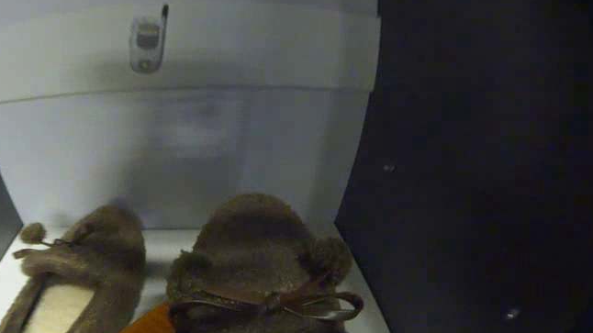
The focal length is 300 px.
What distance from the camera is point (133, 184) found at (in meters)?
0.228

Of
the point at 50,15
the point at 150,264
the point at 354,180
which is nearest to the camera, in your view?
the point at 50,15

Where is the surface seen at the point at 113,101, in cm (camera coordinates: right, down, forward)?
(-13.0, -5.7, 18.4)

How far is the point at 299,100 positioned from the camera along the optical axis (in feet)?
0.765

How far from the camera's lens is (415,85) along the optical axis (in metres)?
0.200

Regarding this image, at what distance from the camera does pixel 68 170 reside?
0.200 meters

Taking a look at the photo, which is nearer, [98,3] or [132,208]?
[98,3]

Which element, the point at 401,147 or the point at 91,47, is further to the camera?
the point at 401,147

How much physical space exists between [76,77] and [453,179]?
268 millimetres

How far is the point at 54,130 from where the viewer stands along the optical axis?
0.177 meters

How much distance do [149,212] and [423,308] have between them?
25.3cm

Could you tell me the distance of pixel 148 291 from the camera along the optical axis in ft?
0.634

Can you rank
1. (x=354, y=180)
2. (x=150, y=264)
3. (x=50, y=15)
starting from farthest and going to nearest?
(x=354, y=180) → (x=150, y=264) → (x=50, y=15)

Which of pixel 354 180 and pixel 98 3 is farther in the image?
pixel 354 180

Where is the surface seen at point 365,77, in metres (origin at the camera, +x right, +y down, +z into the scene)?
(0.062, -0.083, 0.240)

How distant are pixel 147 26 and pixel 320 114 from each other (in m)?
0.154

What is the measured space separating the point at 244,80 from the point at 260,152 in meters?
0.071

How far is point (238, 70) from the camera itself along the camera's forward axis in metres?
0.205

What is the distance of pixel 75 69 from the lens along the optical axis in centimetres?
16.1

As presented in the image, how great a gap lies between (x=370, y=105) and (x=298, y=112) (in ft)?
0.220

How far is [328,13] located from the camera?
0.202 metres

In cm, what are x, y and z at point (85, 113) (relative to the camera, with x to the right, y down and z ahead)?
(-15.3, -4.8, 18.1)

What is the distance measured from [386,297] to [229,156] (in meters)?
0.197
